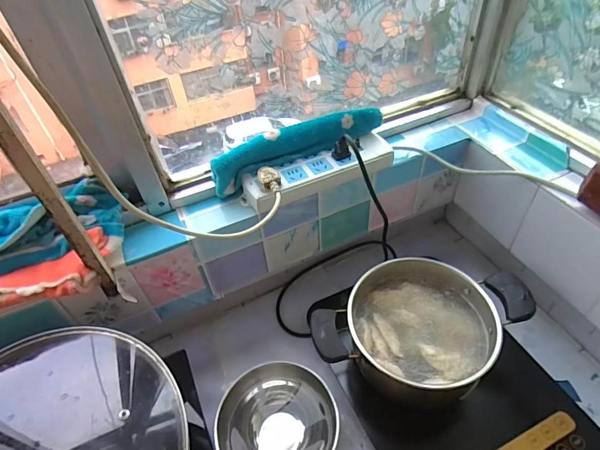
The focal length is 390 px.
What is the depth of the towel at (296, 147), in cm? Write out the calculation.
Edge pixels: (214, 181), (377, 108)
Actual size ~ 27.6 cm
Apparent size = sqrt((377 - 214)**2 + (181 - 108)**2) = 179 px
Distance from the camera = focal length * actual size / apparent size = 390 * 27.6 / 179 = 60.1 cm
